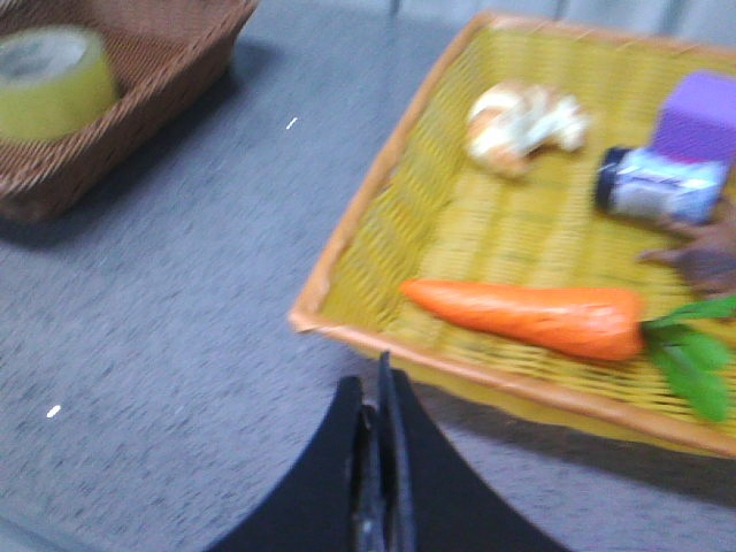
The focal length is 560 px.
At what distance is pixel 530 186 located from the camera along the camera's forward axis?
18.40 inches

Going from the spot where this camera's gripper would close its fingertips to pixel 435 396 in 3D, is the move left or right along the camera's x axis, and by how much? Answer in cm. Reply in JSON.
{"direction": "right", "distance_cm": 4.0}

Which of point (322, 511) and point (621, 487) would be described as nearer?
point (322, 511)

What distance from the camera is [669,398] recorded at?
0.325 meters

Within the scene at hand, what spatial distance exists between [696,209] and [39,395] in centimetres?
43.7

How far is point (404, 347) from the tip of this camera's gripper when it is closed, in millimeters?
161

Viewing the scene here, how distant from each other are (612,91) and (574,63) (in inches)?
1.69

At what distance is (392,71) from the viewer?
0.619m

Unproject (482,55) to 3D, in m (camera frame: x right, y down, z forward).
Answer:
(0.108, -0.190, 0.523)

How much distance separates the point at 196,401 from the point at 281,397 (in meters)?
0.050

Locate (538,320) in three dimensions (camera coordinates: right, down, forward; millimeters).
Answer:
(101, 33, 328)

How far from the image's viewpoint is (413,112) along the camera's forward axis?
1.457 feet

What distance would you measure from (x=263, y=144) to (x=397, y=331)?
25.3 cm

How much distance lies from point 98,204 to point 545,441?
379 mm

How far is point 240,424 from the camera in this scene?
327 mm

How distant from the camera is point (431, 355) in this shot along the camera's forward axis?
27.5cm

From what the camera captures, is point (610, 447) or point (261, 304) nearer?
point (610, 447)

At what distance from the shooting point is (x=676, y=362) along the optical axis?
31.7 cm

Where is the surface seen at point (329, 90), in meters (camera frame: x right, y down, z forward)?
(-0.036, -0.180, 0.591)

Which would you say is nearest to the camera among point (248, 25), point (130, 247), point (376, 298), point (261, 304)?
point (376, 298)

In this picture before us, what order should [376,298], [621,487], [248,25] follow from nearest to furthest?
1. [621,487]
2. [376,298]
3. [248,25]

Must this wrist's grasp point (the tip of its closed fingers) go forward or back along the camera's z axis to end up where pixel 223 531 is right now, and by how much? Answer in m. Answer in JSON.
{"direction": "forward", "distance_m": 0.170}

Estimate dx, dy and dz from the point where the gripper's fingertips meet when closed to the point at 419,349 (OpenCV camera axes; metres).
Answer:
(0.024, 0.010, 0.161)

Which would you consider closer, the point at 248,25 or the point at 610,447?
the point at 610,447

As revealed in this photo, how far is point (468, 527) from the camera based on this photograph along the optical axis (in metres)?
0.064

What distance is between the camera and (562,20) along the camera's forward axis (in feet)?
2.109

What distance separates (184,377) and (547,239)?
0.896ft
